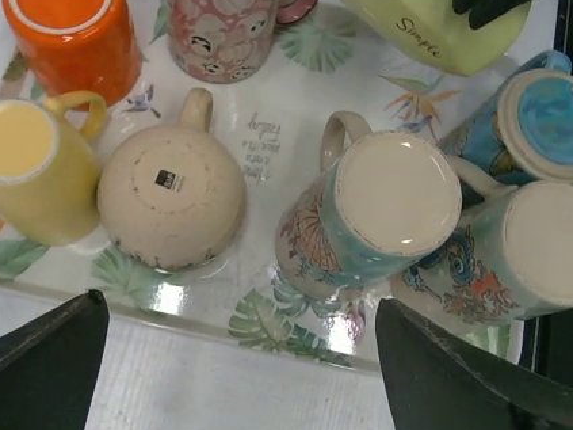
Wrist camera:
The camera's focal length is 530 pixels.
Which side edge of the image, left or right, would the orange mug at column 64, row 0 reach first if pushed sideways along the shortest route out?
Left.
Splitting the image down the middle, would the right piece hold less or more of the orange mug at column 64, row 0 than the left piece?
Less.
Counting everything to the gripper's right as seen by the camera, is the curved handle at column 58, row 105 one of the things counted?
No.
